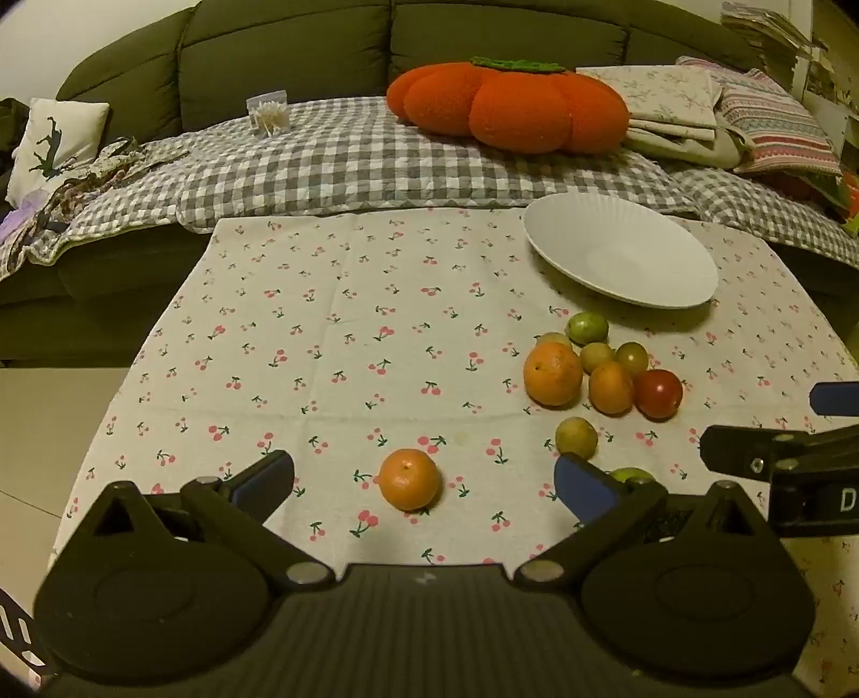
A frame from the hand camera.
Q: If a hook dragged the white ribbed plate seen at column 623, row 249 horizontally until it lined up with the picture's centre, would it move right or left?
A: left
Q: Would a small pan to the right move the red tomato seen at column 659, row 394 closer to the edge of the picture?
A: no
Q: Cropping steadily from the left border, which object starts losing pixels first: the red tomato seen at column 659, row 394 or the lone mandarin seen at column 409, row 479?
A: the lone mandarin
